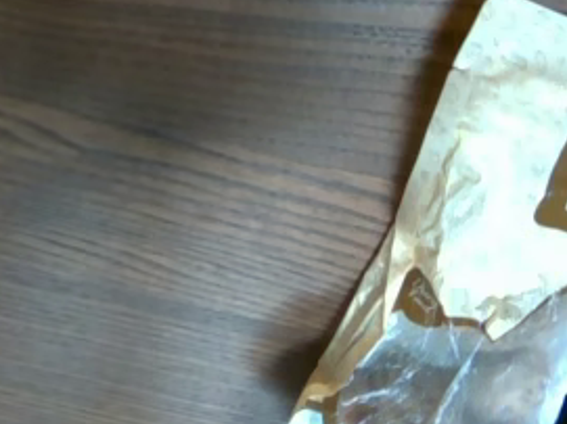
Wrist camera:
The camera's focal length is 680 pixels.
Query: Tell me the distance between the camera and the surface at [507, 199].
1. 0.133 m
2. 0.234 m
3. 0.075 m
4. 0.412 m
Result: 2. 0.234 m
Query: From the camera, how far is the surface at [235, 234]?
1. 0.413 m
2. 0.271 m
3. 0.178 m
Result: 2. 0.271 m
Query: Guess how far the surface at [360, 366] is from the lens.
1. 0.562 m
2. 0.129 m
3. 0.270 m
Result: 3. 0.270 m
